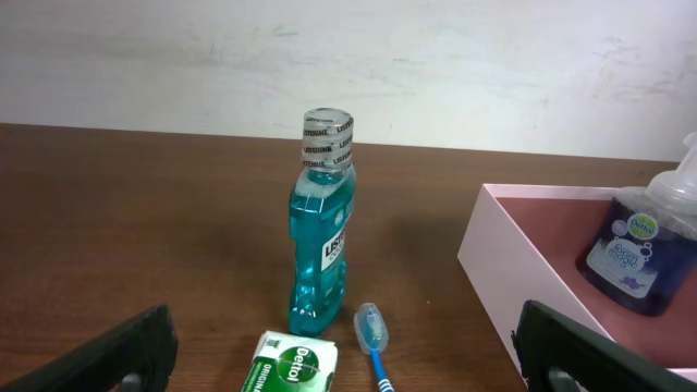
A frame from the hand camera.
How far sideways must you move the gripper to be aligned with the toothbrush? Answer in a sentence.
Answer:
Measured left/right from the fingertips, the toothbrush sits 17 millimetres to the right.
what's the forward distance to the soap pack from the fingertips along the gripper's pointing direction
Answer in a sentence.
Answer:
The approach depth from the fingertips to the soap pack is about 85 millimetres.
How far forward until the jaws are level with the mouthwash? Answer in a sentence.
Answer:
For the fingertips to be even with the mouthwash, the arm must advance 125 millimetres.
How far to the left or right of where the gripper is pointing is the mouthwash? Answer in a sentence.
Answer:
Compared with the fingertips, the mouthwash sits off to the side by 18 millimetres to the left.
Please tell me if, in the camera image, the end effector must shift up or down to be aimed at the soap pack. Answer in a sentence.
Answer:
Per the wrist feed, pointing the jaws at the soap pack needs a move down.
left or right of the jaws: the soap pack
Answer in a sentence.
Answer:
To grasp the soap pack, the jaws have to slide left.
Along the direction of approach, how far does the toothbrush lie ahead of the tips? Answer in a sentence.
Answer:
Measured along the approach axis, the fingertips are short of the toothbrush by 126 millimetres.
